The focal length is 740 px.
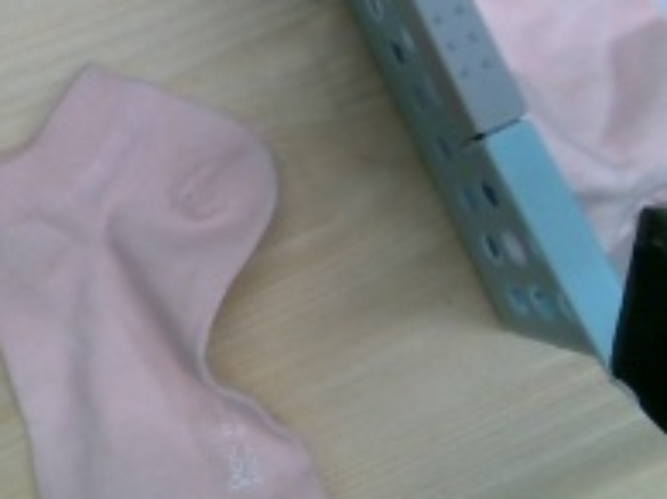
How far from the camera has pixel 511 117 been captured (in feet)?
0.494

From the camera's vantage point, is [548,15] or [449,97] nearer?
[449,97]

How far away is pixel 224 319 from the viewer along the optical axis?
222 mm

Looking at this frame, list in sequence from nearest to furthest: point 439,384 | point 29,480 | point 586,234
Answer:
point 586,234, point 29,480, point 439,384

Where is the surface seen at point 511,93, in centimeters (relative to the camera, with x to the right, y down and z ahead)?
(3.4, -3.0, 15.0)

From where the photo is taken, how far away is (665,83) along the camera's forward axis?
0.209 m

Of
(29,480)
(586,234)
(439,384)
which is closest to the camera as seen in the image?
(586,234)

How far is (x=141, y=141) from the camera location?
21.3 cm

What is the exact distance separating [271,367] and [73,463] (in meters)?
0.065

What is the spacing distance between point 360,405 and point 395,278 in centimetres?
3.9

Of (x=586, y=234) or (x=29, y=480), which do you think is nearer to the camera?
(x=586, y=234)

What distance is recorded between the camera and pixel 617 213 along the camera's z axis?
202 mm

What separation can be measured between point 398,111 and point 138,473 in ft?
0.439

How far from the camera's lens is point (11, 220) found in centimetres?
20.7

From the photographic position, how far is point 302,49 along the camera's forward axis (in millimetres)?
229

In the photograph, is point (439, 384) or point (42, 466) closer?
point (42, 466)

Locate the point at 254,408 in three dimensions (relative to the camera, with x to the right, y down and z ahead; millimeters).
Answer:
(-24, 47, 222)

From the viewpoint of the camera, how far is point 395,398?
0.230m

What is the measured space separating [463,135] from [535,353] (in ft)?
0.341

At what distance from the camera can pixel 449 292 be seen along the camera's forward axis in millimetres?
235

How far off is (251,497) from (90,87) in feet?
0.425

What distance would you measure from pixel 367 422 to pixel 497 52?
121 mm

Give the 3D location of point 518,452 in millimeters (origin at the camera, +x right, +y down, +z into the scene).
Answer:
(52, 59, 237)
